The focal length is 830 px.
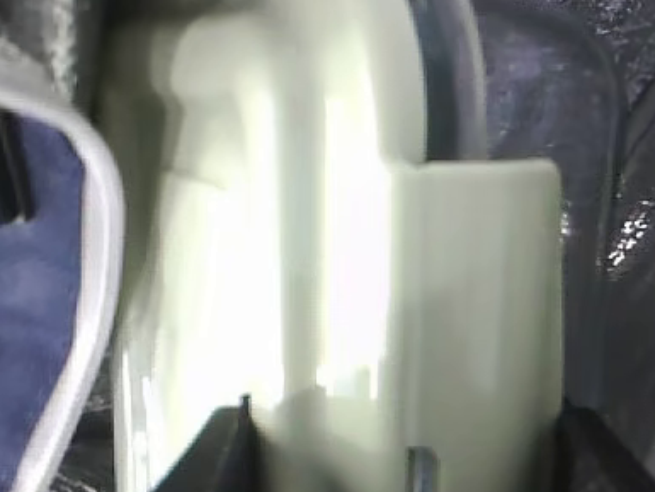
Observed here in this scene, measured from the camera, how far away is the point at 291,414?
102 millimetres

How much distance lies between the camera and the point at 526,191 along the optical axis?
0.09 metres

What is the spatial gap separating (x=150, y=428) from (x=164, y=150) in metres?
0.05

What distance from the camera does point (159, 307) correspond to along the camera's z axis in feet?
0.47

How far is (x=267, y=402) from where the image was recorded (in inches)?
4.12

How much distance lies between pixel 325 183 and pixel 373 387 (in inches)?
0.94

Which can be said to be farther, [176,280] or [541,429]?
[176,280]

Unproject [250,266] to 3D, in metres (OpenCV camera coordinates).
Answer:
(-0.010, 0.003, 0.106)

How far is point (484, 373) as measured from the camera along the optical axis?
0.308ft

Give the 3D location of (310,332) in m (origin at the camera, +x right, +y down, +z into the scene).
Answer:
(-0.002, 0.010, 0.100)

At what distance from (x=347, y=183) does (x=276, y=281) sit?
16mm

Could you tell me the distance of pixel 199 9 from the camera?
4.52 inches

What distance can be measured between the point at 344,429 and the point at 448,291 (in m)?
0.02

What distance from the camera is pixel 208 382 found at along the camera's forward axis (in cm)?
12.8

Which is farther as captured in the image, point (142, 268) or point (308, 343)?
point (142, 268)

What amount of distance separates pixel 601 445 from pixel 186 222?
2.72 inches

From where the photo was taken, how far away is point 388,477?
0.09m

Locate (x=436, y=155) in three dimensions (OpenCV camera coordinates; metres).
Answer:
(0.012, -0.010, 0.095)

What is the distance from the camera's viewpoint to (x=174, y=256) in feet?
0.45

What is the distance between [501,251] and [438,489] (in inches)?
1.12
